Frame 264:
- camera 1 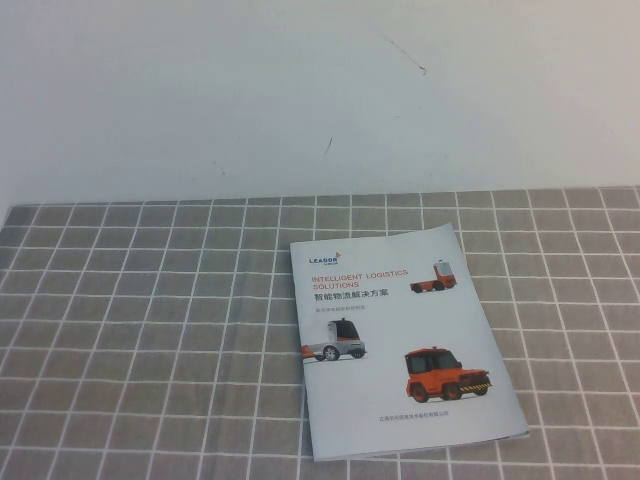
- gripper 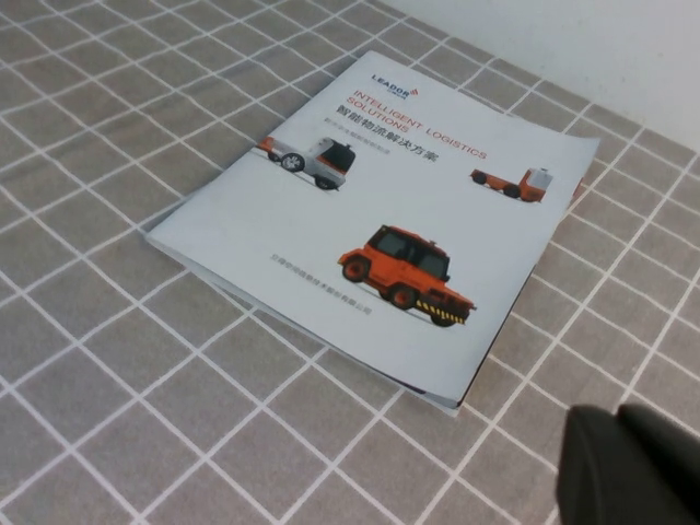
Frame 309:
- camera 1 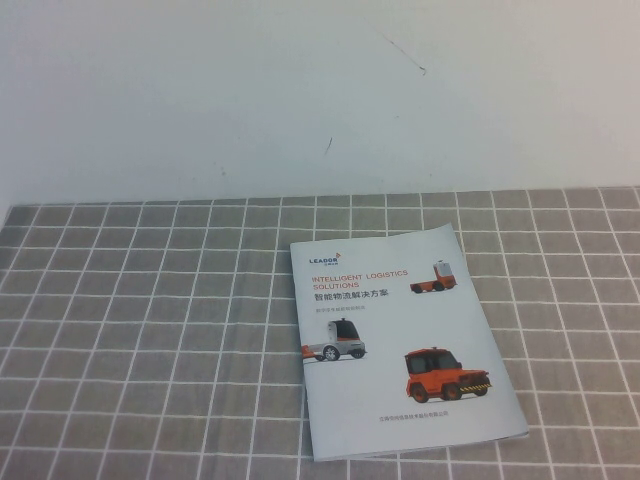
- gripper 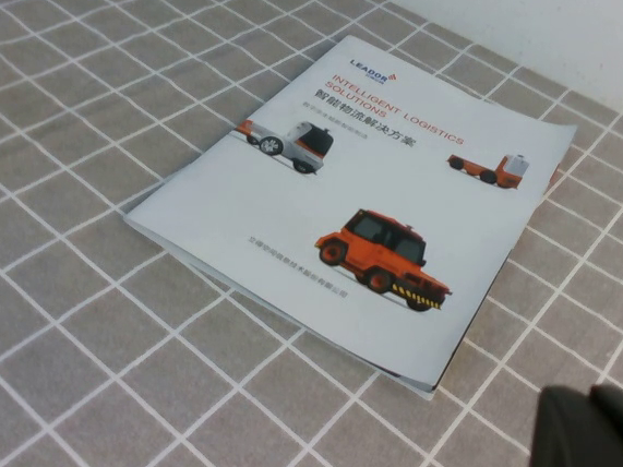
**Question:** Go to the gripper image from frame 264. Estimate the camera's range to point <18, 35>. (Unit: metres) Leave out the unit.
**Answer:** 0.528

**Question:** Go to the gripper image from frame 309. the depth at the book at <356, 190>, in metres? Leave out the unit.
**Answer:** 0.465

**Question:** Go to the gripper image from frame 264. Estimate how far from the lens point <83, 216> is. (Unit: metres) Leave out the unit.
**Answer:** 0.418

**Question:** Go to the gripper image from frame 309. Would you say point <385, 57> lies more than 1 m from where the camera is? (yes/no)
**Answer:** No

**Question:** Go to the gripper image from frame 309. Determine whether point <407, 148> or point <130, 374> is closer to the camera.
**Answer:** point <130, 374>

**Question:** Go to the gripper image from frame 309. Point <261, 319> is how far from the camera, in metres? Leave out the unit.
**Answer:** 0.381

